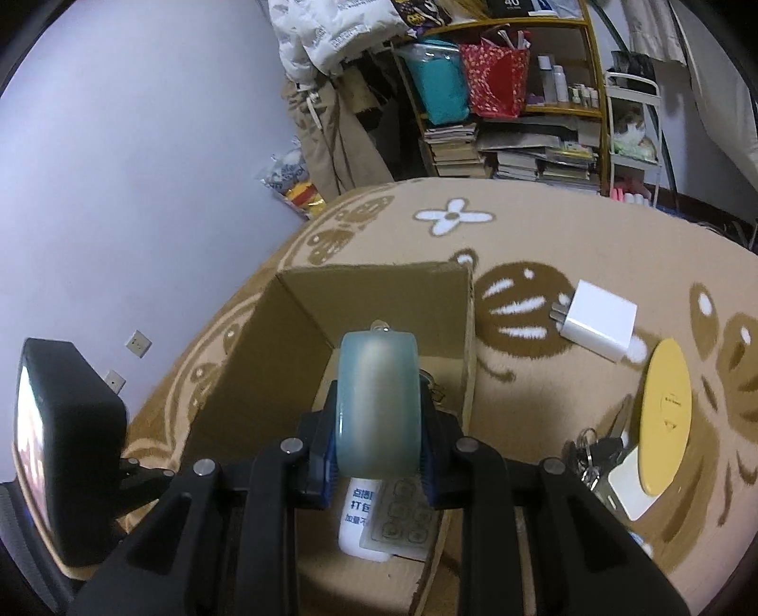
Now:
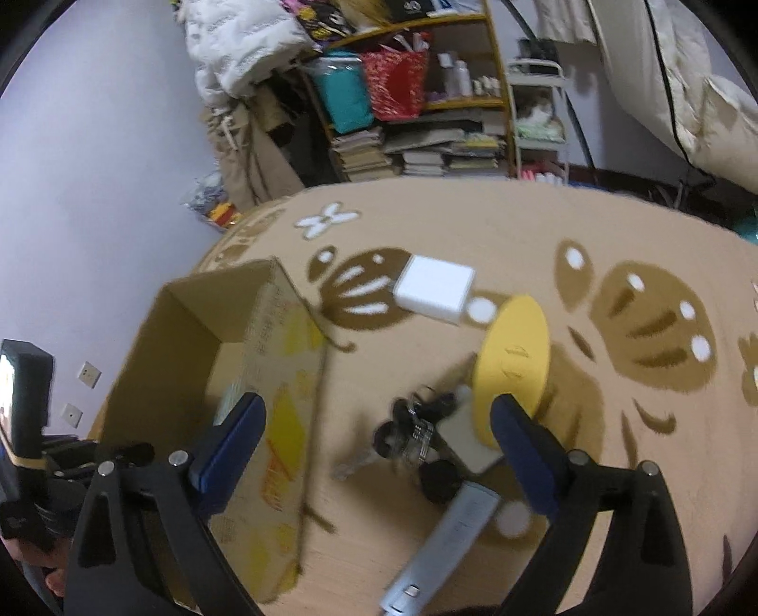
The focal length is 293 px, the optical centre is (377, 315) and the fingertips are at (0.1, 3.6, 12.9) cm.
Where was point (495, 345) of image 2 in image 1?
[654, 390]
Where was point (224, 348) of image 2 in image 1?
[336, 355]
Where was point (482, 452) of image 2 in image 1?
[644, 501]
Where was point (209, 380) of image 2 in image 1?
[318, 393]
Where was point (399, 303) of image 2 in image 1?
[562, 332]
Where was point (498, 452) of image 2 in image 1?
[652, 501]
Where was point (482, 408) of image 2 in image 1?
[646, 457]
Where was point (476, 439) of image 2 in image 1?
[642, 488]
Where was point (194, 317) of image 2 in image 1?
[308, 314]
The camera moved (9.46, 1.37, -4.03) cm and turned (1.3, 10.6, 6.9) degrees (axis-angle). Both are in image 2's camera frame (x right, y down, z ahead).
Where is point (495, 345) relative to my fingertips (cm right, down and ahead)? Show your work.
In image 1: (654, 390)
Lens distortion: too large to triangulate
Estimated depth ≈ 21.4 cm
Right of the camera ≈ 9.2 cm
Down from the camera ≈ 2.3 cm
From the fingertips = (right, down, depth) − fingertips = (9.2, 2.3, 21.4) − (0.1, 3.6, 12.9) = (9.1, -1.3, 8.5) cm
Would closing now pinch that exact spot? no
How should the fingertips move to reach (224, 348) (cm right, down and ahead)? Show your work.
In image 1: (336, 355)
Lens distortion: too large to triangulate
Estimated depth ≈ 30.6 cm
Right of the camera ≈ -17.8 cm
Down from the camera ≈ 3.8 cm
From the fingertips = (right, down, depth) − fingertips = (-17.8, 3.8, 30.6) − (0.1, 3.6, 12.9) = (-17.9, 0.2, 17.7) cm
Would closing now pinch that exact spot? no
